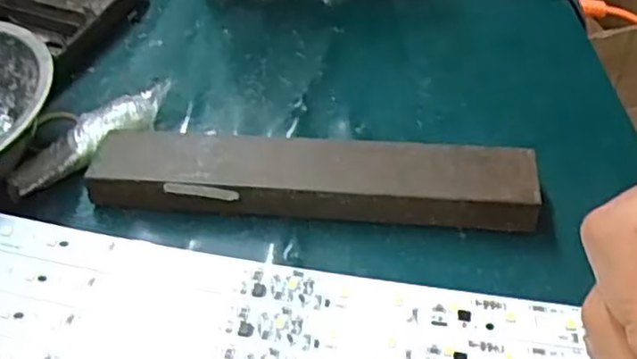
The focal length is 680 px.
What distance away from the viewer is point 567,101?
1.119 ft

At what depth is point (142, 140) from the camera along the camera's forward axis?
0.310m

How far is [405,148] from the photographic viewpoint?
0.295m

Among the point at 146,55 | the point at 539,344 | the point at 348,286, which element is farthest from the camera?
the point at 146,55

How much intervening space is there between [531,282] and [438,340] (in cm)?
5.2

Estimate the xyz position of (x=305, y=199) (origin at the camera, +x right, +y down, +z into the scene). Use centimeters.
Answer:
(-0.5, 0.8, 28.5)

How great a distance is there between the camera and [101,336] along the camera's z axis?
0.245m

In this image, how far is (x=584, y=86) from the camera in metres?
0.347

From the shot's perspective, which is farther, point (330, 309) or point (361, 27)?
point (361, 27)

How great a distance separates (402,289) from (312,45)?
7.16 inches

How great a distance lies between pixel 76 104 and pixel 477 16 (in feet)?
0.759

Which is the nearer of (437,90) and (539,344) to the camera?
(539,344)

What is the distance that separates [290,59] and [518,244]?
171 mm

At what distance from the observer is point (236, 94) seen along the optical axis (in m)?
0.360

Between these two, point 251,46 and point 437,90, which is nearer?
point 437,90

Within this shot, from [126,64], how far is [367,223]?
0.602 feet

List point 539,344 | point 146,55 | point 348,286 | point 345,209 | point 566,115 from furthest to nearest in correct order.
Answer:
point 146,55 → point 566,115 → point 345,209 → point 348,286 → point 539,344

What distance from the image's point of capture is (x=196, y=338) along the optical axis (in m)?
0.243

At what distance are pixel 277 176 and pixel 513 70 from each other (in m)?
0.154

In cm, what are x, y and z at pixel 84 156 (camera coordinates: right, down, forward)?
(-10.9, -1.1, 31.7)

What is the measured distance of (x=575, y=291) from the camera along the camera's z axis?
0.850ft

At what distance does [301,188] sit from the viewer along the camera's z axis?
0.926 ft

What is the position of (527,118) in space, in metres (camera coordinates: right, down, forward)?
(0.103, -0.030, 0.335)
